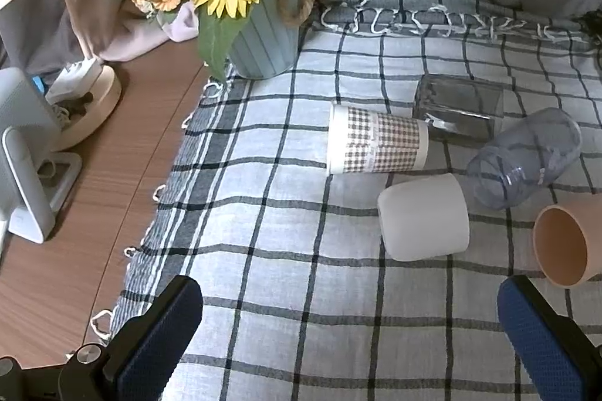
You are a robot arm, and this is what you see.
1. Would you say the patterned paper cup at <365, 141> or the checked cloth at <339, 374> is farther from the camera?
the patterned paper cup
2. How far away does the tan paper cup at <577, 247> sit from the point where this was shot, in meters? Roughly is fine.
0.29m
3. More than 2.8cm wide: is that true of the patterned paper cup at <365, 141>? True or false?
true
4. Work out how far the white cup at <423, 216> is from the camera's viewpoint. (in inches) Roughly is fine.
11in
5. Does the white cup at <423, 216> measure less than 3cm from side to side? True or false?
false
